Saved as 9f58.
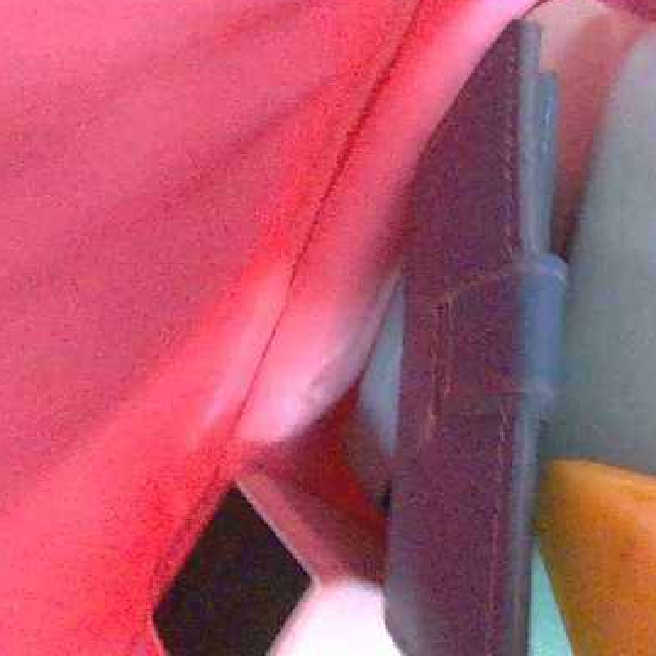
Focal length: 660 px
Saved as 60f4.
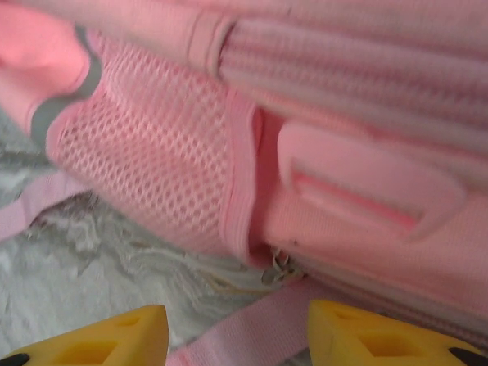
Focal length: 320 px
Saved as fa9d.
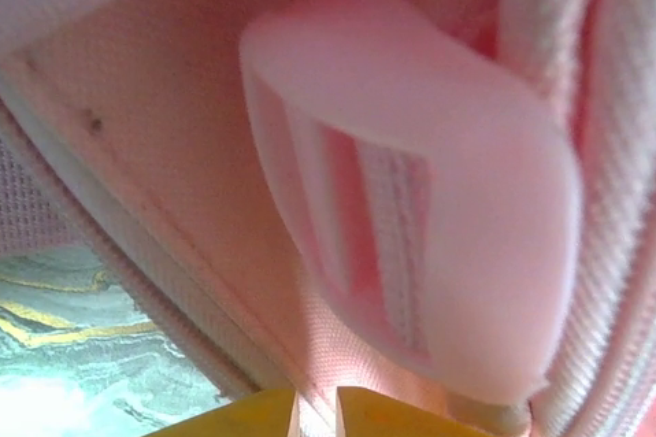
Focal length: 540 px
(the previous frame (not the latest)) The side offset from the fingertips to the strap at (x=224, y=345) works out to 0.5 cm to the left.
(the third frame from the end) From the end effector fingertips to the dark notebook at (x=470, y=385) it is 3.4 cm.
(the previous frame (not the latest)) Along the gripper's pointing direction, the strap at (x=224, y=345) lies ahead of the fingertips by 3.0 cm.
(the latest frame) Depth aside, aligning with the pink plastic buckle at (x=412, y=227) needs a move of 1.2 cm to the right and 4.1 cm up.
